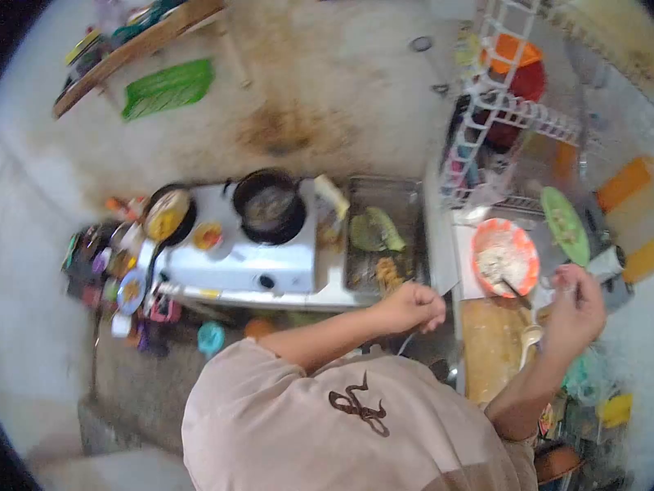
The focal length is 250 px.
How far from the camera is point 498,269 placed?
480mm

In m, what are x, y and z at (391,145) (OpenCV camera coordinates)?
(0.192, -0.306, 0.703)

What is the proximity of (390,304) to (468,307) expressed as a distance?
257 millimetres

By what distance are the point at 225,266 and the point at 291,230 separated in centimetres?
24.1

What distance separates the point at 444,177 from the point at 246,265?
607 mm

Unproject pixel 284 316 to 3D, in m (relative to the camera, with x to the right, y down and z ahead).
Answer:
(-0.209, 0.343, 1.178)

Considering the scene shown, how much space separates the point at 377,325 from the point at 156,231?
860 mm

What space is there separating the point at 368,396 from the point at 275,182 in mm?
672

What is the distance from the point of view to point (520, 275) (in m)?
0.450

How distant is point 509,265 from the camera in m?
0.485

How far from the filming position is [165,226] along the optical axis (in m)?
0.786

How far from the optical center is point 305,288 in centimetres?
75.2

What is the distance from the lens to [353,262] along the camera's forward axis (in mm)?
782

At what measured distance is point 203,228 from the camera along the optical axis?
2.461ft

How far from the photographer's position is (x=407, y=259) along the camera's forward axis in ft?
2.473

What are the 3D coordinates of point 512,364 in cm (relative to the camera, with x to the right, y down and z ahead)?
(39.4, 25.4, 38.3)

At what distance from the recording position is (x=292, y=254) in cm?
72.9

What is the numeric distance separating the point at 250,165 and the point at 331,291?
20.61 inches
